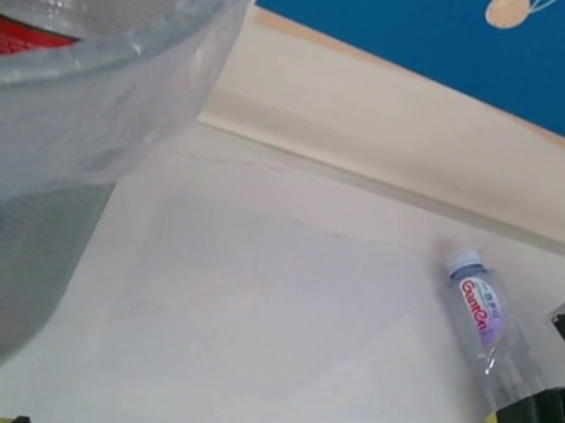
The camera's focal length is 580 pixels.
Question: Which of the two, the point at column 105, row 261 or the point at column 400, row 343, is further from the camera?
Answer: point at column 400, row 343

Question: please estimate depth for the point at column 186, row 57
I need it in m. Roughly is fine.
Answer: 0.19

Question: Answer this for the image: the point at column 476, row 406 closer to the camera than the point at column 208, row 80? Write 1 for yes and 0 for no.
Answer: 0

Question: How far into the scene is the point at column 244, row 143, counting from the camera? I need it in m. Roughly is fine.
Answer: 0.56

